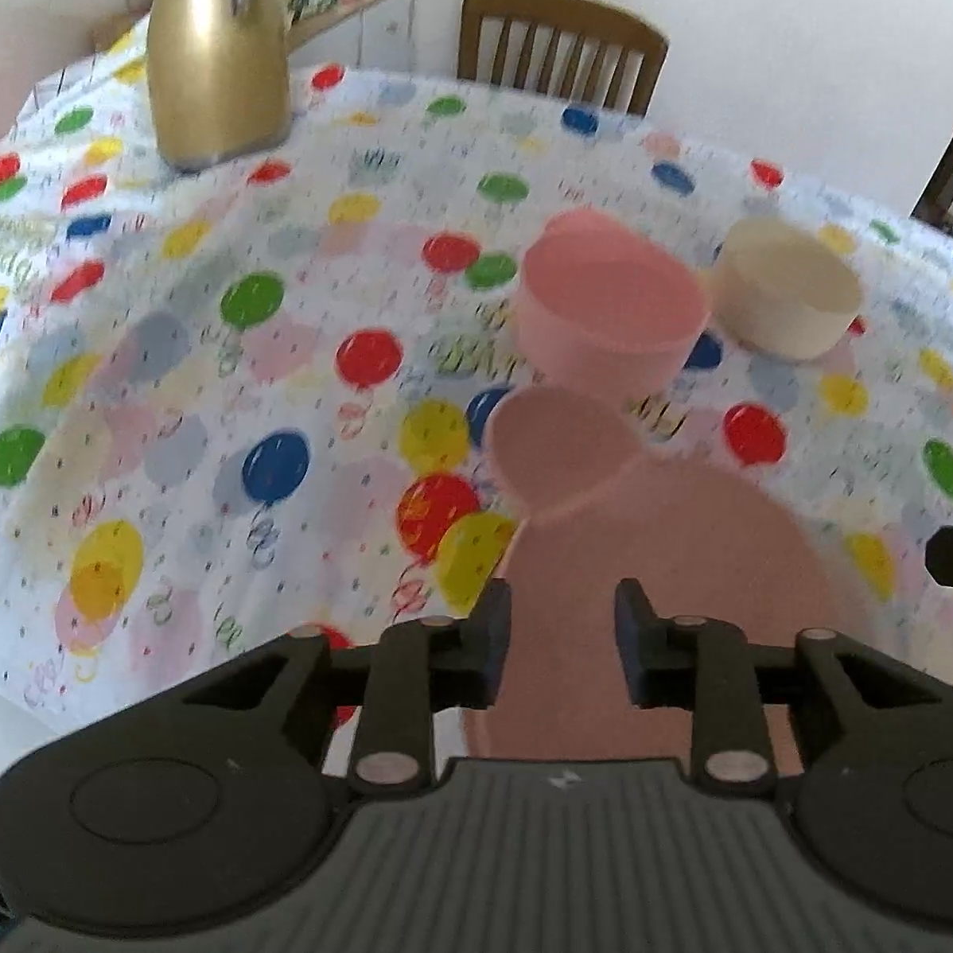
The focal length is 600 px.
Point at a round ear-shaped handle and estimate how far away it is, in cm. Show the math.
Position in the image: (554, 442)
Edge pixels: (515, 392), (591, 492)
Apparent size = √((591 − 515)² + (492 − 392)²) = 126 px
Real size ≈ 5.4 cm
Distance = focal length × real size / apparent size = 600 × 5.4 / 126 = 25.7 cm
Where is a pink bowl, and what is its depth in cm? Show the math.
Position in the image: (611, 313)
Edge pixels: (523, 267), (686, 357)
Apparent size = √((686 − 523)² + (357 − 267)²) = 186 px
Real size ≈ 10.6 cm
Distance = focal length × real size / apparent size = 600 × 10.6 / 186 = 34.2 cm
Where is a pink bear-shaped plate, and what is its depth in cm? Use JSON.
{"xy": [611, 511], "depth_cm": 25.6}
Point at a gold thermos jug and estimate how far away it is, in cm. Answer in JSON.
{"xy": [218, 40], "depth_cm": 34.5}
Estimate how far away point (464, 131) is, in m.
0.529
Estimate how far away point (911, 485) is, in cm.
36.0
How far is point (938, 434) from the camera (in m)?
0.398
